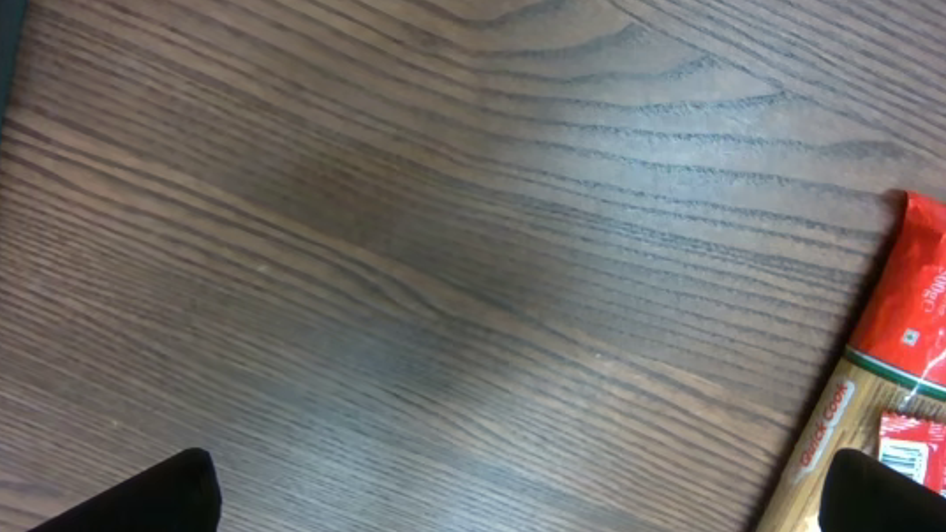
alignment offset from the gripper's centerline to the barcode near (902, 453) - 5.8 inches right, 3.2 inches down.
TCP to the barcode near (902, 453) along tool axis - 3.7 inches.
